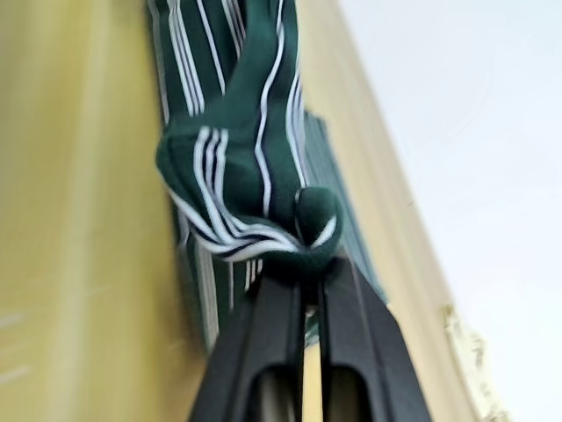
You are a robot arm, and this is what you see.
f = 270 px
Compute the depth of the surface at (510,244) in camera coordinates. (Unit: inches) 22.6
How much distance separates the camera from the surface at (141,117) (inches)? 6.6
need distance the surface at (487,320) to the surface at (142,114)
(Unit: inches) 28.6
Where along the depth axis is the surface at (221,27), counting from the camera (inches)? 7.0
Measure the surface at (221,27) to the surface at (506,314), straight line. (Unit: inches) 28.1
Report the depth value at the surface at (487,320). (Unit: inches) 22.8
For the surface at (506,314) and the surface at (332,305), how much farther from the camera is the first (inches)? 19.6
